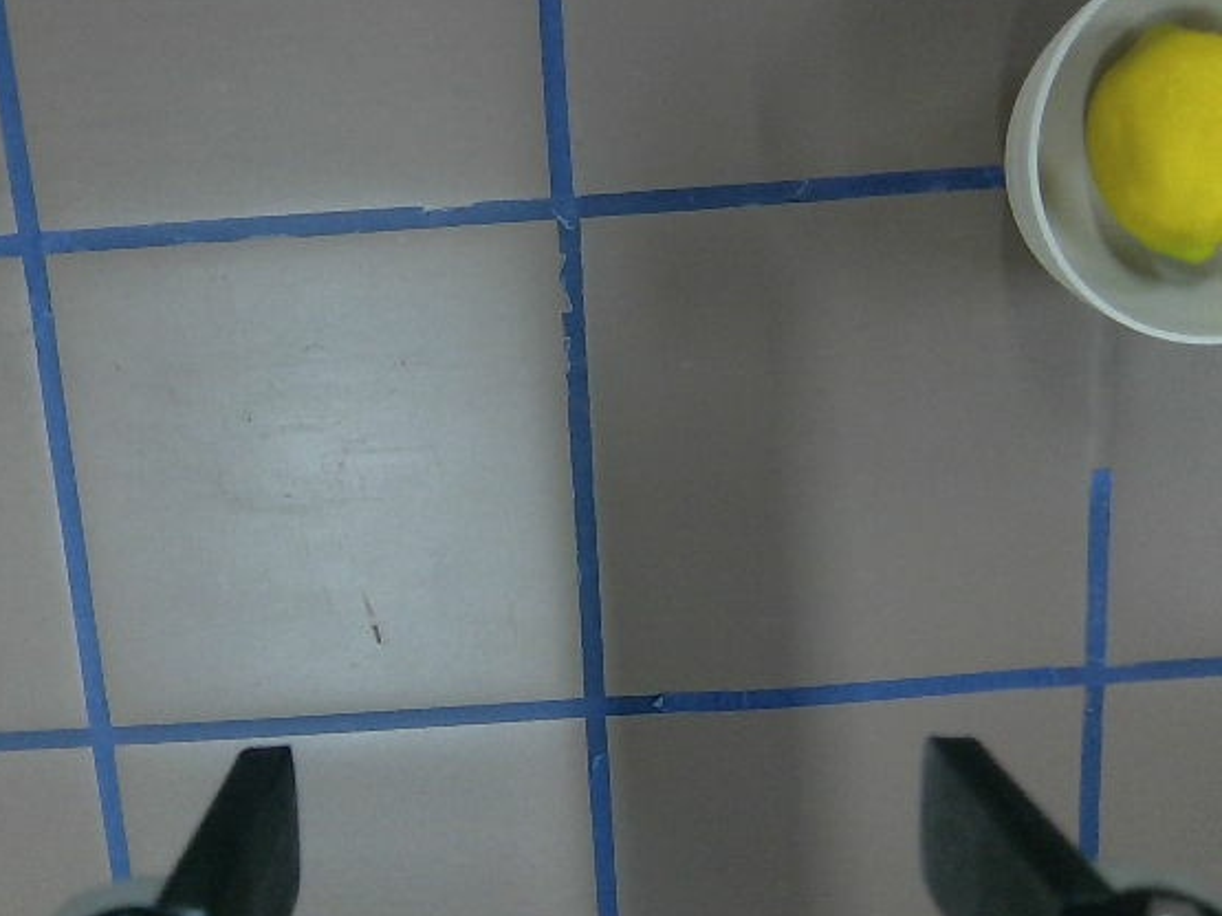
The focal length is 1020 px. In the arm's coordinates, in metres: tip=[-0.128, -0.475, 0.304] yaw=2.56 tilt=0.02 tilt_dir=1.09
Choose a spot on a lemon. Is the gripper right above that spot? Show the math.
Lemon: at (1157, 159)
Where the gripper would land: (554, 430)
Offset right in the picture ~ 0.236 m
Offset up in the picture ~ 0.113 m
Picture right, in the arm's axes = (cos(yaw), sin(yaw)) = (cos(2.56), sin(2.56)) = (-0.836, 0.549)
Picture up, in the arm's axes = (-sin(yaw), cos(yaw)) = (-0.549, -0.836)
Move = offset right * picture right + offset up * picture up = 0.236 * (-0.836, 0.549) + 0.113 * (-0.549, -0.836) = (-0.259, 0.035) m
Goal = tip + move = (-0.128, -0.475) + (-0.259, 0.035) = (-0.387, -0.440) m
Length of the move = sqrt((-0.259)**2 + 0.035**2) = 0.261 m
Lined up (within 0.02 m)? 0.261 >= 0.02, so no
